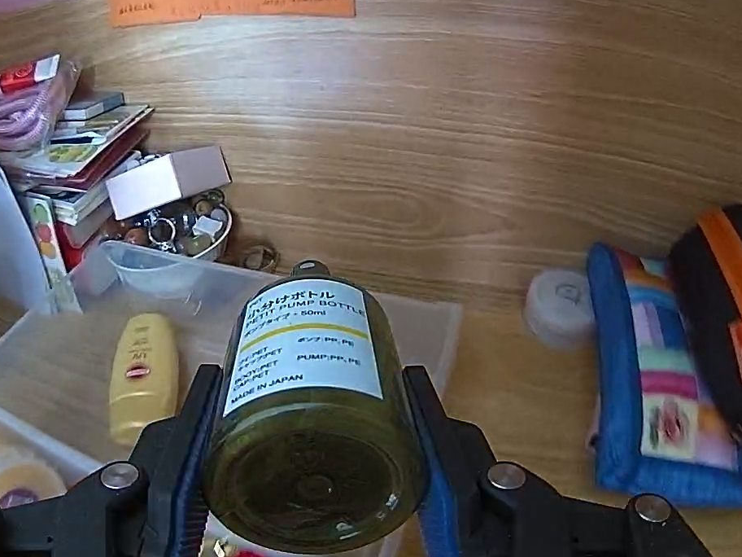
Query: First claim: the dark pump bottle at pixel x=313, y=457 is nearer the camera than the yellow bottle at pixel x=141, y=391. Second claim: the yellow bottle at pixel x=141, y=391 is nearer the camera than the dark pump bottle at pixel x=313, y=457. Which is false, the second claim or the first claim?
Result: the second claim
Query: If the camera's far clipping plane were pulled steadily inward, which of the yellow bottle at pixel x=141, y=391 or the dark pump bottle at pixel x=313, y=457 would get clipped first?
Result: the yellow bottle
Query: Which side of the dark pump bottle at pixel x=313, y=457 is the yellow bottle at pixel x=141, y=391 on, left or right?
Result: left
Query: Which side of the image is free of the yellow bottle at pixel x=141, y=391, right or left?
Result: right
